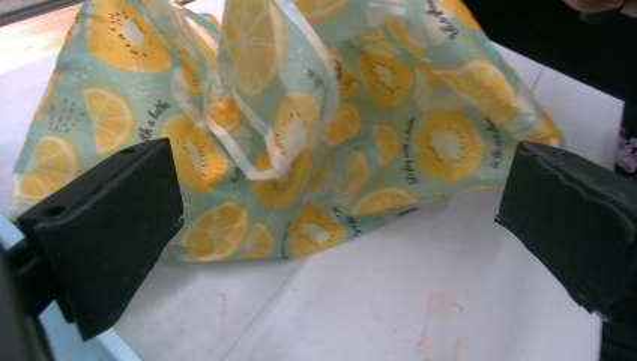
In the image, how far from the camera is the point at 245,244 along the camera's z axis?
0.20m

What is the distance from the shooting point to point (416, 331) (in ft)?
0.69

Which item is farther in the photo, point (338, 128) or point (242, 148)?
point (338, 128)

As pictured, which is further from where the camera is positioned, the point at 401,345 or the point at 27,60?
the point at 27,60

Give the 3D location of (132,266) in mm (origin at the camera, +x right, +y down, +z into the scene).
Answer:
(-39, 18, 68)

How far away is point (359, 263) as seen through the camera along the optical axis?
0.23 meters

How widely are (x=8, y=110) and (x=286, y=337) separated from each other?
0.28 metres

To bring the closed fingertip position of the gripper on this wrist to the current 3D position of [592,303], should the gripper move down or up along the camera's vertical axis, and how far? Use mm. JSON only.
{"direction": "down", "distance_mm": 29}

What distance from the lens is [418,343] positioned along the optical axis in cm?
20.7

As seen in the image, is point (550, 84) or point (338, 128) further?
point (550, 84)

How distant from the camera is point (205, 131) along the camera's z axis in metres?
0.19

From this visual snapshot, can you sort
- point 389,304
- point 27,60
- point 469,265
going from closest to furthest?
1. point 389,304
2. point 469,265
3. point 27,60

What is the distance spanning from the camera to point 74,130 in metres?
0.15

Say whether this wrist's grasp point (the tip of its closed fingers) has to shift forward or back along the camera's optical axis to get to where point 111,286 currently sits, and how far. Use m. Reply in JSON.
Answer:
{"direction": "back", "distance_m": 0.045}

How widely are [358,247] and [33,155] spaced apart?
192 millimetres

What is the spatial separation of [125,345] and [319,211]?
137 mm

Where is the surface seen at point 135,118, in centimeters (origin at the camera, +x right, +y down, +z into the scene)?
(-9.4, -3.2, 16.7)

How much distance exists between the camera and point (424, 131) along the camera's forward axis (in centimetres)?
21.0

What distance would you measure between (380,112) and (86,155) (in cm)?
16.9

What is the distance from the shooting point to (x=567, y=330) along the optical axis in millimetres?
231

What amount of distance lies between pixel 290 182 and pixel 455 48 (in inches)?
4.66

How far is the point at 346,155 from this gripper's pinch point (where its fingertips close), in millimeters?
128

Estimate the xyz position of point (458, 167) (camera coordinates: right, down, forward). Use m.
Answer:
(0.087, -0.008, 0.202)

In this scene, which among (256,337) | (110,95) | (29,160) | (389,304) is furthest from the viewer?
(389,304)

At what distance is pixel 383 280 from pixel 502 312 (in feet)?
0.29

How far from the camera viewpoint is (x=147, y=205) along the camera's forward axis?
2.86 inches

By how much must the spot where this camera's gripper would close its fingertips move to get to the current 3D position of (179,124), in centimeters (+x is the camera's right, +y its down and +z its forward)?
(-8.3, -2.7, 7.4)
